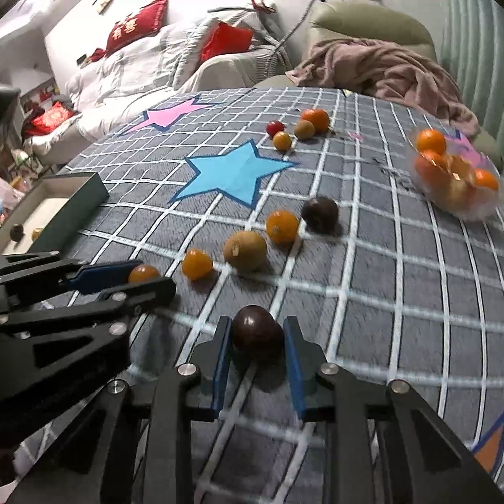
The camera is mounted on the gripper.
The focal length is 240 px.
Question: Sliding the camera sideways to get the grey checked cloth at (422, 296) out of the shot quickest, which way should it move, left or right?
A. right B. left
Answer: B.

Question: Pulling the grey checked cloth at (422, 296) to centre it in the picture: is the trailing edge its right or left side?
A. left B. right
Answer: B.

